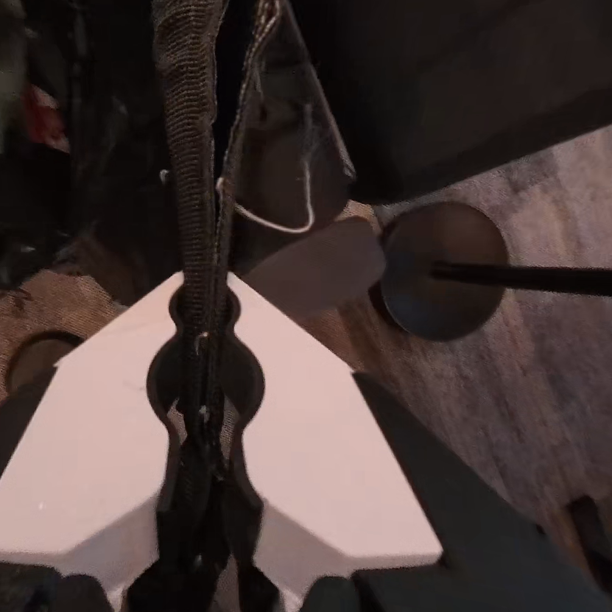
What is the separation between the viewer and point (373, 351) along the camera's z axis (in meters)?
1.456

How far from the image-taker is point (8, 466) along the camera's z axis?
0.217ft

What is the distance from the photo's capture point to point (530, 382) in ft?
5.369

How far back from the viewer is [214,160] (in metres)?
0.106

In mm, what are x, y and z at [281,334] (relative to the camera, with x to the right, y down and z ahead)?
(-7, 7, 106)

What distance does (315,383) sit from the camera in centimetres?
9.4

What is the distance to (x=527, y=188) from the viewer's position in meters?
1.573

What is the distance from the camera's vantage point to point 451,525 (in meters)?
0.072

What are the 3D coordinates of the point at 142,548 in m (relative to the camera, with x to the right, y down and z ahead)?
(-0.024, 0.035, 0.065)

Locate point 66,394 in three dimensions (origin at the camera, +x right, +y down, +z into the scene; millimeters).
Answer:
(-44, 16, 81)

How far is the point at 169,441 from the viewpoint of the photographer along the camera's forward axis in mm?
73

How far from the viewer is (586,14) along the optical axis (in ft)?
1.526
